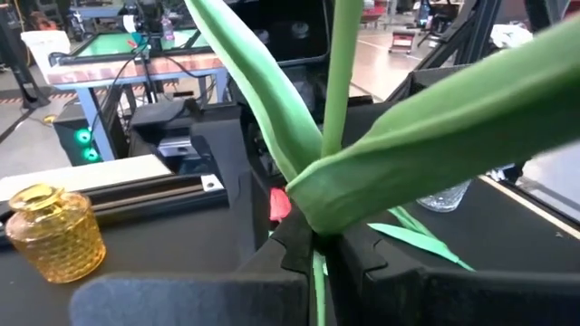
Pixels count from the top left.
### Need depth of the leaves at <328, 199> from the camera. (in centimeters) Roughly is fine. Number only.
8

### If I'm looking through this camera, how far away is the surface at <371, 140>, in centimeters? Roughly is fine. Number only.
7

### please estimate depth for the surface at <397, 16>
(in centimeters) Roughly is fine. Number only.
516

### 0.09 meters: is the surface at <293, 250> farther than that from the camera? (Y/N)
N.

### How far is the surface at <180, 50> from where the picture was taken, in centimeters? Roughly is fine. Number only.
136

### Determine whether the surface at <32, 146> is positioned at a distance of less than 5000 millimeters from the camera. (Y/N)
Y.

